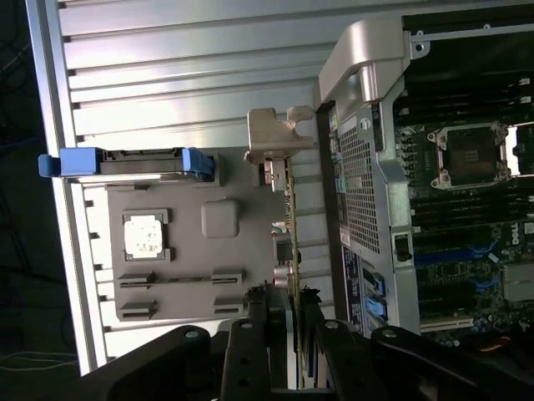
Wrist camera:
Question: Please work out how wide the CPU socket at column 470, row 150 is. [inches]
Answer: 3.2 in

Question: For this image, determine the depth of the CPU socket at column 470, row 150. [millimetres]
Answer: 388 mm

